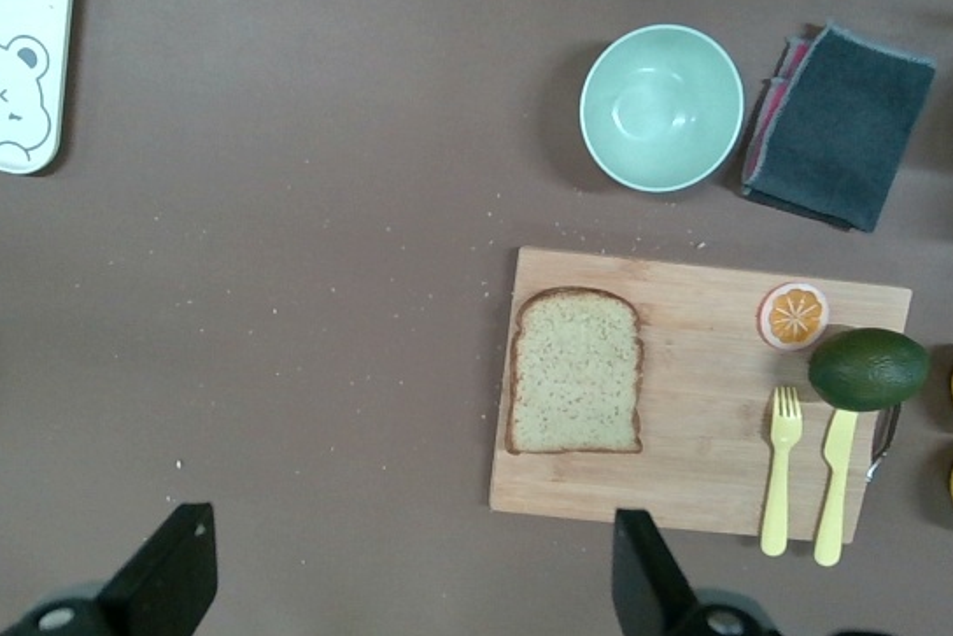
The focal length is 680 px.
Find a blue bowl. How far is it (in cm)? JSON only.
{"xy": [661, 95], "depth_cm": 53.2}
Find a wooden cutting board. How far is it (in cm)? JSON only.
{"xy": [712, 372], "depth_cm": 57.6}
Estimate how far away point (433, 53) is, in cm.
54.4
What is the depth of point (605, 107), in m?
0.53
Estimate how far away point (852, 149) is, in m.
0.54
